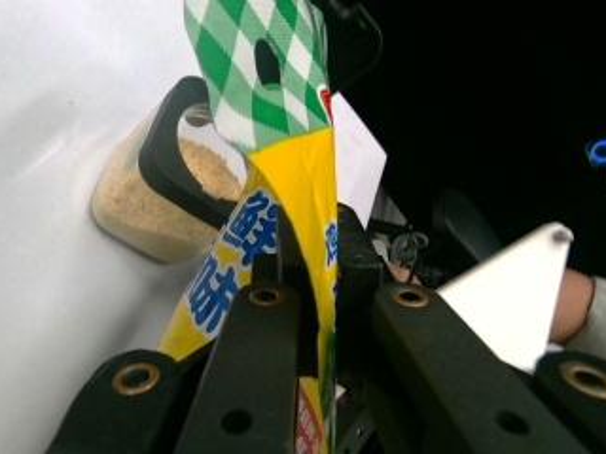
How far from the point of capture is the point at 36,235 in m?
0.210

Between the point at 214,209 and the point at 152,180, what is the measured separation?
33mm

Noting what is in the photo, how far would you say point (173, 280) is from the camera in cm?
26.3

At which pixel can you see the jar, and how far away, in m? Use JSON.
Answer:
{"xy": [156, 201], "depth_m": 0.208}

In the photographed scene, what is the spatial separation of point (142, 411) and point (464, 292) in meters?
0.131

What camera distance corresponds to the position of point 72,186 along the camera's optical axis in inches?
9.12

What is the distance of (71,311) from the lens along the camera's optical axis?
0.693ft

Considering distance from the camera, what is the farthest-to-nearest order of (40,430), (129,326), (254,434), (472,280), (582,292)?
(582,292) > (129,326) > (40,430) > (472,280) > (254,434)

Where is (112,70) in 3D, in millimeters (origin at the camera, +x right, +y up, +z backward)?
(-133, 109, -277)

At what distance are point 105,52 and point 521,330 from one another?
297 mm

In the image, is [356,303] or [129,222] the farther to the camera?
[129,222]

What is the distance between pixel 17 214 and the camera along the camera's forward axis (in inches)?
8.10

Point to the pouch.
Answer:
(286, 190)

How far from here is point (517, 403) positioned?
53mm

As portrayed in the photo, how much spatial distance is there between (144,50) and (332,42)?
16.6cm

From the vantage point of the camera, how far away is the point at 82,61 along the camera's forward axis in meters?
0.262

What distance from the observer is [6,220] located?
201 mm

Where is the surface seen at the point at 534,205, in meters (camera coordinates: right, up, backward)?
(0.776, 0.073, -1.440)

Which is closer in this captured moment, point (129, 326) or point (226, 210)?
point (226, 210)
